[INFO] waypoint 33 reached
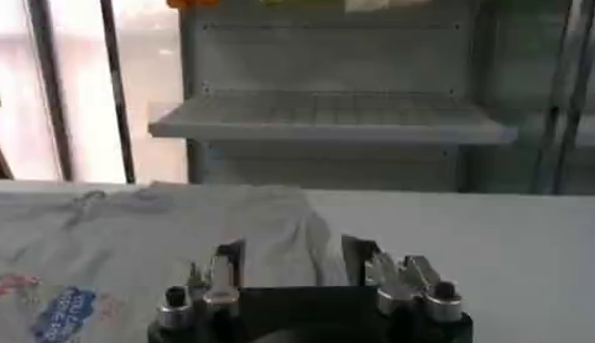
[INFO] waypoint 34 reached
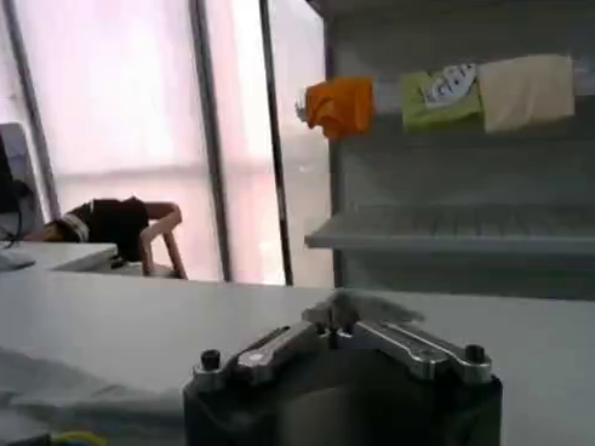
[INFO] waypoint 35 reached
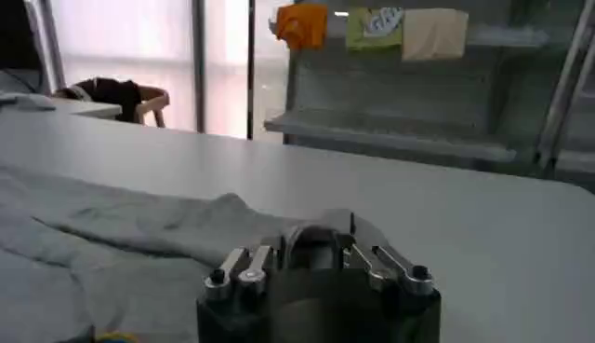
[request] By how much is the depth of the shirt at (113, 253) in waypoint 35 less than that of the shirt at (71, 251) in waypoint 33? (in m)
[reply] 0.083 meters
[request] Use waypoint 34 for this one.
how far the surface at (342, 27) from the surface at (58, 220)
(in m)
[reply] 1.466 meters
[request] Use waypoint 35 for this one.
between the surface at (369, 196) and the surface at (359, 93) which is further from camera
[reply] the surface at (359, 93)
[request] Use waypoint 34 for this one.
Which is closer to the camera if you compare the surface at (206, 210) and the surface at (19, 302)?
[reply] the surface at (19, 302)
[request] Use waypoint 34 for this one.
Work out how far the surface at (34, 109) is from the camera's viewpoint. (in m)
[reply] 2.413 meters
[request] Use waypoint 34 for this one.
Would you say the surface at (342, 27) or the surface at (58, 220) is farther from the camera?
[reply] the surface at (58, 220)
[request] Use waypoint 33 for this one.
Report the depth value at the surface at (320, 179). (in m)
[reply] 1.413 meters
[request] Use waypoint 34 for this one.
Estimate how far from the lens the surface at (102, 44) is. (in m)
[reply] 2.127 meters
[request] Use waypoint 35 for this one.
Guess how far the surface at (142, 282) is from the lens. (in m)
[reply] 0.241 meters
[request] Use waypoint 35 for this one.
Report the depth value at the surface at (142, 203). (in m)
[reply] 0.358 meters
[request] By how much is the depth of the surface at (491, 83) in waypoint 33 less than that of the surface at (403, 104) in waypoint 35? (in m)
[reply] 0.232 meters
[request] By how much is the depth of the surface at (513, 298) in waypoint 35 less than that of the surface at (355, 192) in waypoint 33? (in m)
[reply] 0.230 meters
